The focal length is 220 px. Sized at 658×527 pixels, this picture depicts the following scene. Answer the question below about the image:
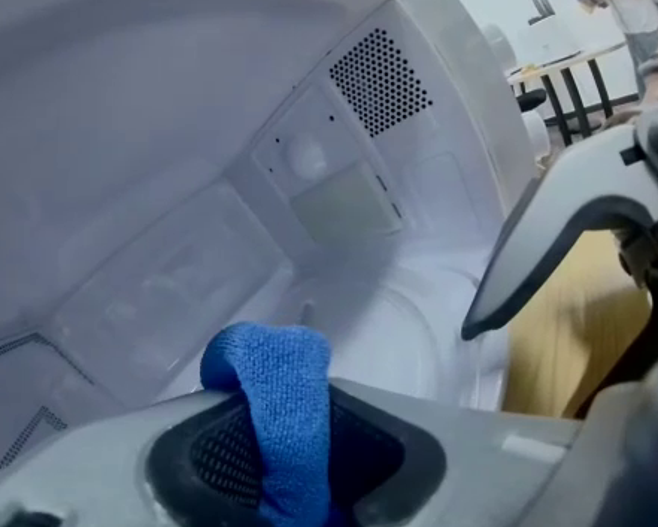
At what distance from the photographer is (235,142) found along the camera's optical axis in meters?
0.198

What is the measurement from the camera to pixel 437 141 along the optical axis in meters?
0.133

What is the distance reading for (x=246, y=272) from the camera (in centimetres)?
29.5

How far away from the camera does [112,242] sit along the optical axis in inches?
6.36

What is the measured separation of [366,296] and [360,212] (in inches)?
2.92

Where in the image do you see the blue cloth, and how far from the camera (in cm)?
(272,370), 6.5 cm

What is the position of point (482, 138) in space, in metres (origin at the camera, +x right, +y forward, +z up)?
(0.097, 0.120, 0.077)

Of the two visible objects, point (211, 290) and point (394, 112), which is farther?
point (211, 290)

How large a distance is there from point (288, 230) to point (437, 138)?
192 millimetres

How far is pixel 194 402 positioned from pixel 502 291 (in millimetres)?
128

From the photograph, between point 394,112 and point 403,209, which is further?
point 403,209

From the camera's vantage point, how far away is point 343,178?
187 mm

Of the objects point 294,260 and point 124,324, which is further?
point 294,260

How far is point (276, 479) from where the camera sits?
62mm

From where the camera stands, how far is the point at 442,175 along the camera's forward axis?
14.6cm

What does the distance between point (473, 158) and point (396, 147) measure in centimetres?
5.2

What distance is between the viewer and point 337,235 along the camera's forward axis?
0.234 metres

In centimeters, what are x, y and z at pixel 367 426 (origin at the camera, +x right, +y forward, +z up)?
(1.4, 6.3, -5.2)
